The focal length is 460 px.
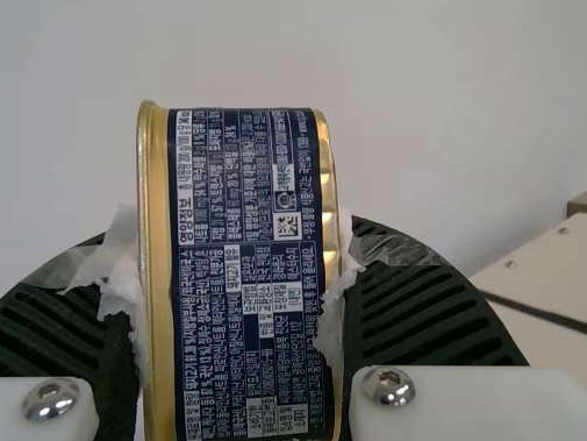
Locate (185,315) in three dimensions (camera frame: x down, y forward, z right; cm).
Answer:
(2.1, 9.7, -2.3)

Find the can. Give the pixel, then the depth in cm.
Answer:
(245,286), 10.0 cm

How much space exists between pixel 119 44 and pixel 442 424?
1.176ft

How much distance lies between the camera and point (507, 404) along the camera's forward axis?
6.6 cm

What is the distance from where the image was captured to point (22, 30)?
1.012 ft

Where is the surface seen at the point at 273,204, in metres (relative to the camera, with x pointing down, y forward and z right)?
(-0.004, 0.102, -0.005)

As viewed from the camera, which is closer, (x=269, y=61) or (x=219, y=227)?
(x=219, y=227)

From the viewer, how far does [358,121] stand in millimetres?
484

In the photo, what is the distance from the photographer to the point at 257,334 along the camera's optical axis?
10.0cm

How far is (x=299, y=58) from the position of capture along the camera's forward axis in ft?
1.409

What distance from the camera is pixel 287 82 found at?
0.431m

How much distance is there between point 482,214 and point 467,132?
0.129m

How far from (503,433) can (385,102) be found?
18.34 inches

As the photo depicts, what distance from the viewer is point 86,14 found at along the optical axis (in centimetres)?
32.3

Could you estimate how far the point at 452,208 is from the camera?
603 millimetres

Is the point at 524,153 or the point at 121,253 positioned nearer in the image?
the point at 121,253

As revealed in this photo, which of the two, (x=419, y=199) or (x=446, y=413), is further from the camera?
(x=419, y=199)

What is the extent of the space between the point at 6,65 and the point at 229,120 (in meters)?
0.292
